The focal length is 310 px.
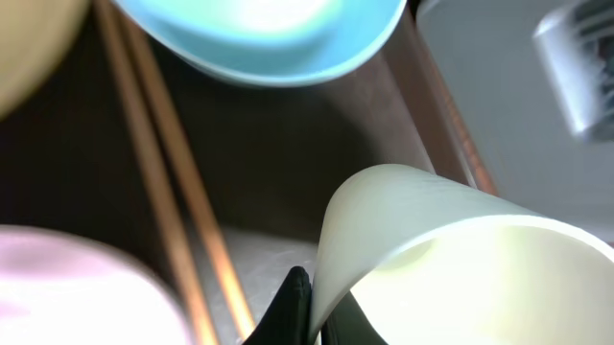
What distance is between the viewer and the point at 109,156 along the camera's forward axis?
0.425ft

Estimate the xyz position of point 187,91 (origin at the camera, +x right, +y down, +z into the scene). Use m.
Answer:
(-0.055, -0.037, 0.140)

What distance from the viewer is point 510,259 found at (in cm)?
11.0

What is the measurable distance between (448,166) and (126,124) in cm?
17.4

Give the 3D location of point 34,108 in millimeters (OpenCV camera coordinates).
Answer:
(-108, -25, 121)

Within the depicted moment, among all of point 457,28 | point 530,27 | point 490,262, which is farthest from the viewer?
point 457,28

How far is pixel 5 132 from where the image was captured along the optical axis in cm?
11.8

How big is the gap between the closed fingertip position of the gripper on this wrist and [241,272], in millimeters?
63

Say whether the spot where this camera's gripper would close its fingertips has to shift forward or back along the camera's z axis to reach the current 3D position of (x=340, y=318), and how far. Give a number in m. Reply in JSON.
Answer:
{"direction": "back", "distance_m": 0.034}

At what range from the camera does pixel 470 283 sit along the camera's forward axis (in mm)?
122

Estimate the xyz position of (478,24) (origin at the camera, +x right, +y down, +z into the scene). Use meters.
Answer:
(0.085, -0.075, 0.156)

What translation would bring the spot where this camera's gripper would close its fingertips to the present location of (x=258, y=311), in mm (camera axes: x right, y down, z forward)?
(-24, 34, 55)

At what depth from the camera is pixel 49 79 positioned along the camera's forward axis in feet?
0.402

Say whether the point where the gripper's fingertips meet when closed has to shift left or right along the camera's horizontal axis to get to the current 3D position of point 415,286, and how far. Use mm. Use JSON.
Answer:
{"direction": "right", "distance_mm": 46}

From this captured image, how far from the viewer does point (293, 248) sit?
157 millimetres

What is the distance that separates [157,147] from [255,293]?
82 mm

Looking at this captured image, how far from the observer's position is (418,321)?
124 millimetres

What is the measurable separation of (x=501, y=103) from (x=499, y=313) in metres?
0.111

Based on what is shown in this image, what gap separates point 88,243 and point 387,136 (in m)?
0.151

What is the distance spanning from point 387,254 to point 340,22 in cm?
12.0

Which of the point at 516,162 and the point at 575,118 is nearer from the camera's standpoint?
the point at 575,118

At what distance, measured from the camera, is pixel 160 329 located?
136 millimetres

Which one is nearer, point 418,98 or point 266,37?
point 266,37

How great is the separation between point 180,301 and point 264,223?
50 millimetres

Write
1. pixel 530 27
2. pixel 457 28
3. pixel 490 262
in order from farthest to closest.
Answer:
pixel 457 28
pixel 530 27
pixel 490 262

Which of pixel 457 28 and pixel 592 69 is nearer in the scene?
pixel 592 69

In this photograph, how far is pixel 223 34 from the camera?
5.67 inches
